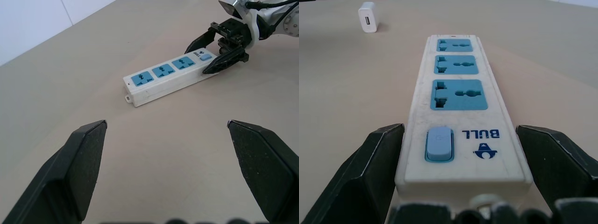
[request] Give me the depth of the switch at pixel (439, 144). Measure in centimeters.
[reply] 7.7cm
[request] Is it point (521, 134) or point (486, 208) that's closer to the camera?
[reply] point (486, 208)
[request] Identify the one closer to the camera: point (459, 41) or point (555, 144).
[reply] point (555, 144)
[request] Find the distance between the switch at pixel (439, 144) and point (521, 134). Measure in centimeters.
[reply] 4.6cm
[request] What's the depth of point (513, 183) in this frame in centimeters?
[reply] 7.0cm
